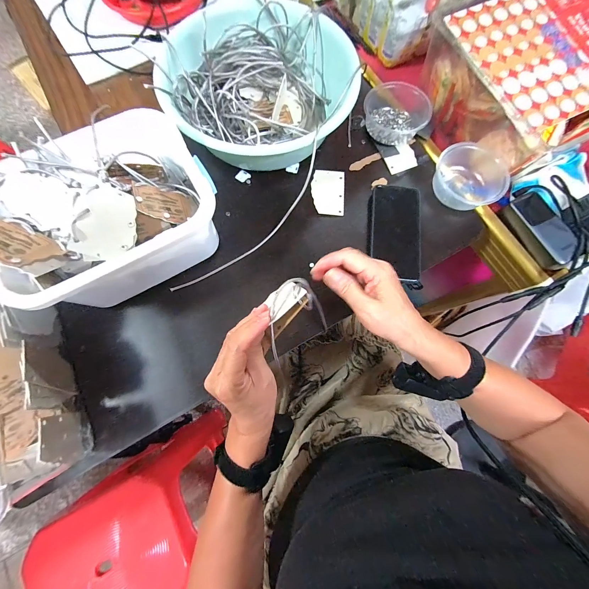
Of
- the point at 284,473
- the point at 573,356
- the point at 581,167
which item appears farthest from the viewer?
the point at 573,356

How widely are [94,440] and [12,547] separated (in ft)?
4.024

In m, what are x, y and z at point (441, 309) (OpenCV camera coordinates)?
(0.431, 0.045, 0.752)

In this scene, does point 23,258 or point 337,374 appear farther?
point 337,374

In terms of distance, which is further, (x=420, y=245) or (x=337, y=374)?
(x=337, y=374)

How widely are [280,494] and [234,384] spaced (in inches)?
10.95

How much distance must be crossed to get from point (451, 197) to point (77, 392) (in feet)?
2.071

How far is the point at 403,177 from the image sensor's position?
44.8 cm

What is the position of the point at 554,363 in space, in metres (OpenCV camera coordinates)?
(1.088, 0.289, 1.074)

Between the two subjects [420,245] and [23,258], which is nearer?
[23,258]

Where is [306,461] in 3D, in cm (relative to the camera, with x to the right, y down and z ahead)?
(1.9, 26.5, 40.8)

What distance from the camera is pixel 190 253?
364mm

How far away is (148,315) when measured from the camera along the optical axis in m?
0.390

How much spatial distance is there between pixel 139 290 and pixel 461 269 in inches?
29.01

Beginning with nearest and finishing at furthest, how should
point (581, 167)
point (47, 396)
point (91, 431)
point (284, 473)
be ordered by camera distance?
point (47, 396)
point (91, 431)
point (284, 473)
point (581, 167)

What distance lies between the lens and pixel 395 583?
0.187 metres

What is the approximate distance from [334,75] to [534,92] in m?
0.301

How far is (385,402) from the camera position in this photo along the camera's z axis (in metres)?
0.499

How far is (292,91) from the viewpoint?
18.37 inches

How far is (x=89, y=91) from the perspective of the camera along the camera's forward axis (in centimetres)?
54.1

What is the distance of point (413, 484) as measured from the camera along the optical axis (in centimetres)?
25.4

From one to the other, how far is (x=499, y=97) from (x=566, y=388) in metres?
1.273

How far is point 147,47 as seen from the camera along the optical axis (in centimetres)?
53.5
